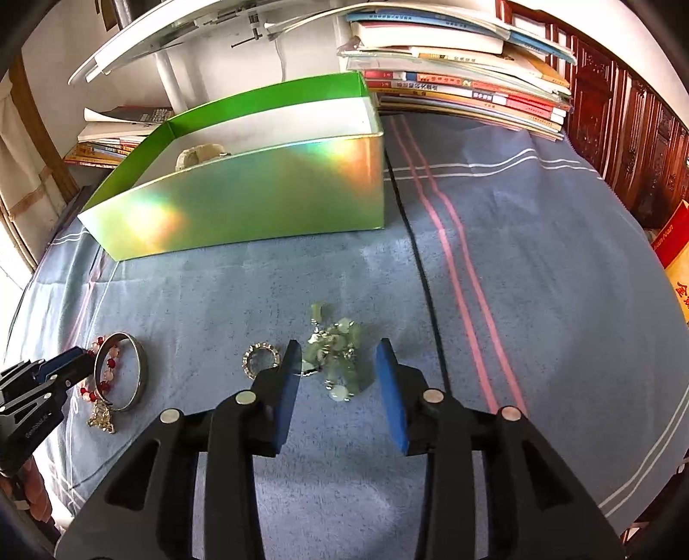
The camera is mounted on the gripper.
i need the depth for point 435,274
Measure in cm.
15.5 cm

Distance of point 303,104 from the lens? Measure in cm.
27.2 cm

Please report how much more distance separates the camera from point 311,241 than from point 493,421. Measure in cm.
11.9 cm

